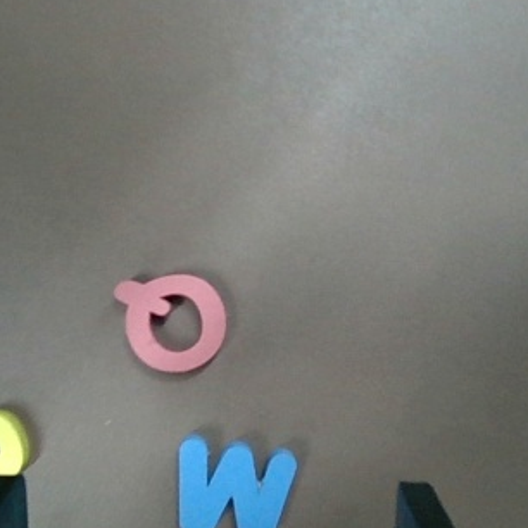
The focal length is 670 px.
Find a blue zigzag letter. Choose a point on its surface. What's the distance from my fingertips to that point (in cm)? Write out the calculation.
Where the fingertips would meet: pixel (211, 517), depth ≈ 16.4 cm
Blue zigzag letter: pixel (204, 499), depth ≈ 21.4 cm
Ahead = object depth − fingertip depth = 21.4 − 16.4 = 5.0 cm
Right of the fingertips ≈ -0.6 cm
Down from the fingertips ≈ 1.3 cm
Straight-line distance = √(ahead² + right² + down²) = √(5.0² + (-0.6)² + 1.3²) = 5.2 cm
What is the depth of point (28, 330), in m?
0.221
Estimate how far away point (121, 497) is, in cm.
21.9
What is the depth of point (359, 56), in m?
0.232
